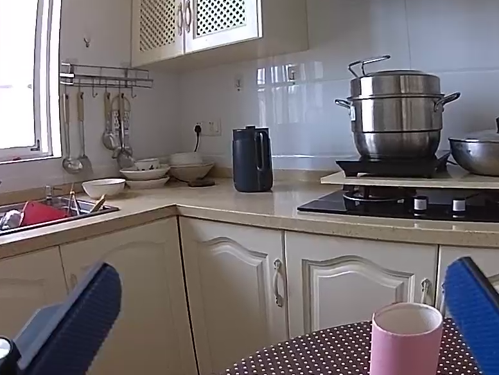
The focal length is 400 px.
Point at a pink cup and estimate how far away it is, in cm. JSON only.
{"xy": [405, 356], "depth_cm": 36.6}
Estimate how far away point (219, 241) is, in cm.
115.8
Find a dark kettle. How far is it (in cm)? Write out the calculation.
Pixel: (253, 159)
Edge pixels: (232, 160), (272, 158)
Span in pixels = sqrt((272 - 232)**2 + (160 - 158)**2) = 40 px
Actual span ~ 14.3 cm
Depth = focal length * actual span / span in pixels = 400 * 14.3 / 40 = 143.0 cm
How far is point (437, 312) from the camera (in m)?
0.402
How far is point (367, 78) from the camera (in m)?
1.089
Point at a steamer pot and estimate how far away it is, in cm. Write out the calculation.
Pixel: (397, 114)
Edge pixels: (387, 160), (401, 70)
Span in pixels = sqrt((401 - 387)**2 + (160 - 70)**2) = 91 px
Actual span ~ 25.4 cm
Depth = focal length * actual span / span in pixels = 400 * 25.4 / 91 = 111.6 cm
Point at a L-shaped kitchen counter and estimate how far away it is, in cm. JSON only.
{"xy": [214, 204], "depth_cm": 122.3}
